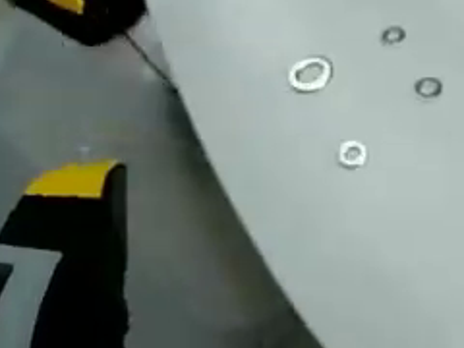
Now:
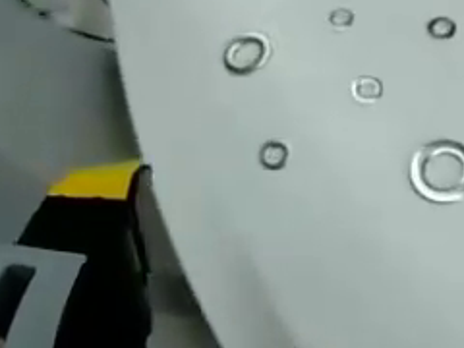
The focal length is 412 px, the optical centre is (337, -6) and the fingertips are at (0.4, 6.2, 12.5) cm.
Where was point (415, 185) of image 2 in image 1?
out of view
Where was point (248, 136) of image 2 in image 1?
[322, 143]
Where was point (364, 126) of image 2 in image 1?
[429, 119]
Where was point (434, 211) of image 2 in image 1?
out of view
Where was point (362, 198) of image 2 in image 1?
[437, 179]
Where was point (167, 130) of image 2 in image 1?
[242, 149]
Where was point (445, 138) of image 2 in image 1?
out of view
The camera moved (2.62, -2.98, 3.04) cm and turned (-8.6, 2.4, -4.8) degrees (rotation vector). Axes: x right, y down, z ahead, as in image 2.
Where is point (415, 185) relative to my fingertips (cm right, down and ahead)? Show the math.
In image 1: out of view, so can't triangulate
Depth ≈ 19.2 cm
Right of the camera ≈ 4.0 cm
Down from the camera ≈ 9.7 cm
Offset = (right, down, depth) - fingertips = (4.0, 9.7, 19.2) - (0.4, 6.2, 12.5) = (3.6, 3.5, 6.7) cm
Is that point where the fingertips would close? no
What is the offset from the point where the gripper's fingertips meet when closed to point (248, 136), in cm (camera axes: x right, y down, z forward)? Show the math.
In image 1: (322, 143)
Lens distortion: noticeable, but triangulation still works here
With the camera's turn undone = (322, 143) rotated by (8.6, -2.4, 4.8) degrees = (296, 74)
Shift in y = 74 - 136 = -62 px
Pixels from centre = 74 - (-6) = 80 px
Depth = (focal length · move down - pixels from centre · move ahead) / shift = (412 · (-2.98) - 80 · 3.04) / (-62) = (-1227.76 - 243.2) / (-62) = -1470.96 / (-62) = 23.7 cm
Right of the camera ≈ -5.5 cm
Down from the camera ≈ 8.6 cm
Offset = (right, down, depth) - fingertips = (-5.5, 8.6, 23.7) - (0.4, 6.2, 12.5) = (-5.9, 2.4, 11.2) cm
Is that point where the fingertips would close? no
